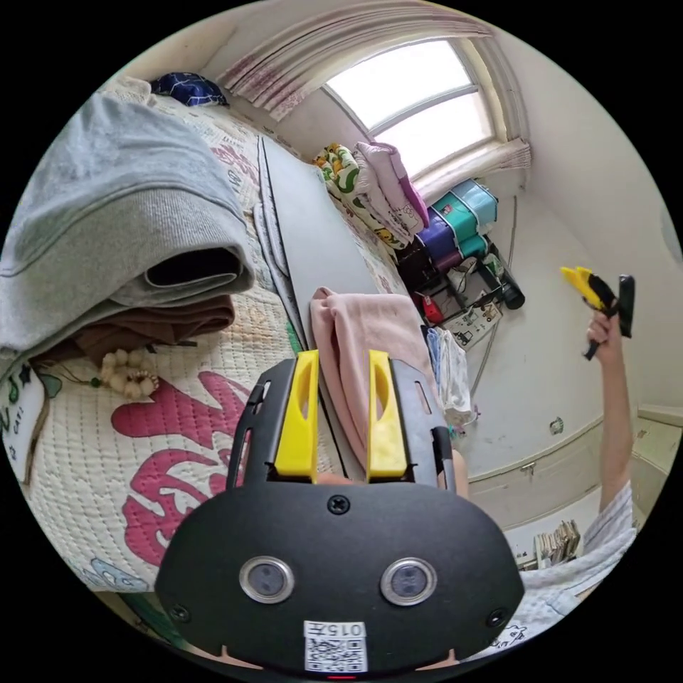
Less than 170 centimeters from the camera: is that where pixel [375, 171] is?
Yes
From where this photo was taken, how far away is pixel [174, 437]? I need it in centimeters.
12.4 centimeters
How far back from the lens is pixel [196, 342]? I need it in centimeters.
19.7 centimeters
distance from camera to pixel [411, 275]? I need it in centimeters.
229.7 centimeters
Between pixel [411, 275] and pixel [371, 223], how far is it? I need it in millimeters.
1079 millimeters
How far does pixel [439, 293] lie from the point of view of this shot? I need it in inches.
105.5 inches
